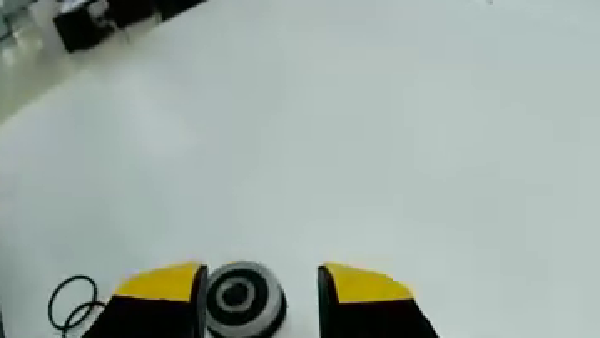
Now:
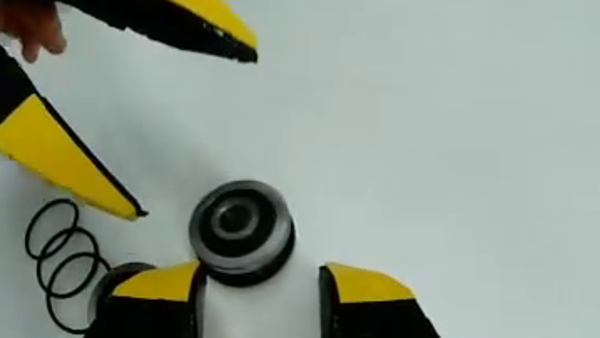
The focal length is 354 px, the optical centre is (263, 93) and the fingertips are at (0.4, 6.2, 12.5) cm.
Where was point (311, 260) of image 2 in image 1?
[304, 317]
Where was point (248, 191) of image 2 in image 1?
[245, 271]
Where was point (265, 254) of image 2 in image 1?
[263, 319]
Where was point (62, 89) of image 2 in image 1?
[66, 161]
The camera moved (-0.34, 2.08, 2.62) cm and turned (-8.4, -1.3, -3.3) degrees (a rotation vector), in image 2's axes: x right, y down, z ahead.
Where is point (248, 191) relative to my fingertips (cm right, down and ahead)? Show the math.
Same point in image 1: (245, 271)
Lens distortion: too large to triangulate
Estimated depth ≈ 14.1 cm
Right of the camera = (x - centre x) · depth / focal length = (248 - 263) · 14.1 / 354 = -0.6 cm
Down from the camera = (y - centre y) · depth / focal length = (191 - 93) · 14.1 / 354 = 3.9 cm
From the fingertips = (right, down, depth) - fingertips = (-0.6, 3.9, 14.1) - (0.4, 6.2, 12.5) = (-1.0, -2.3, 1.6) cm
Between the fingers? no
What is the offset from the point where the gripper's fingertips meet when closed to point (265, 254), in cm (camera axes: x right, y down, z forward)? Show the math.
Same point in image 1: (263, 319)
Lens distortion: too large to triangulate
Estimated depth ≈ 11.9 cm
Right of the camera ≈ 0.1 cm
Down from the camera ≈ 5.8 cm
From the fingertips = (right, down, depth) - fingertips = (0.1, 5.8, 11.9) - (0.4, 6.2, 12.5) = (-0.3, -0.4, -0.6) cm
Between the fingers? yes
